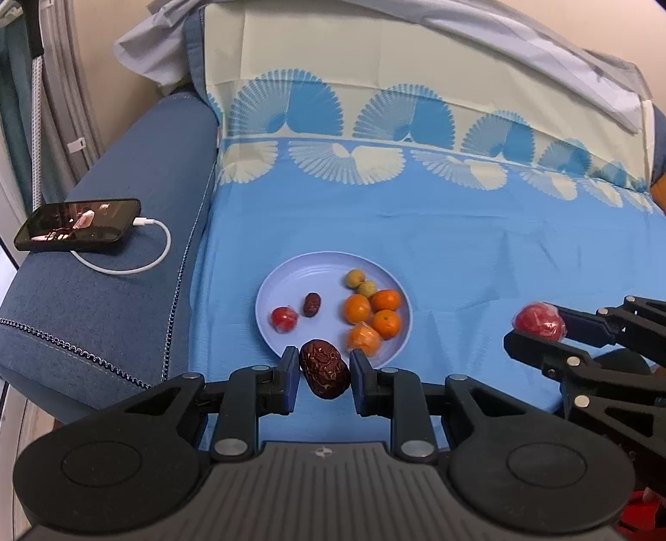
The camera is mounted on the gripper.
How much depth separates the red plastic-wrapped fruit at [539, 320] from the pale blue plate at [293, 279]? Approximately 29.5 centimeters
what depth is the large wrinkled brown date at [325, 368] at Approximately 13.2 centimeters
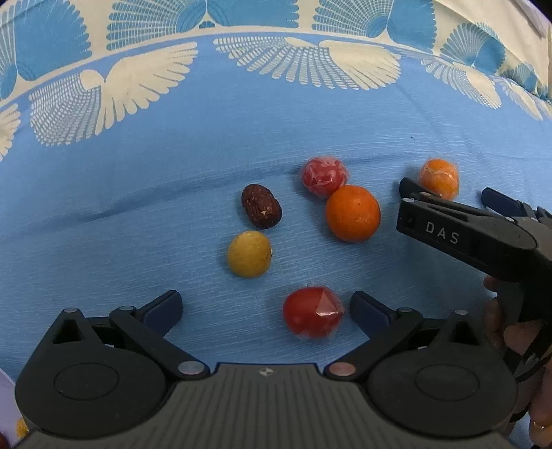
How much depth separates the wrapped red fruit at [312, 317] from the wrapped orange at [439, 177]? Approximately 4.4 centimeters
what depth is the dark red date at [261, 206] at Approximately 16.2 centimeters
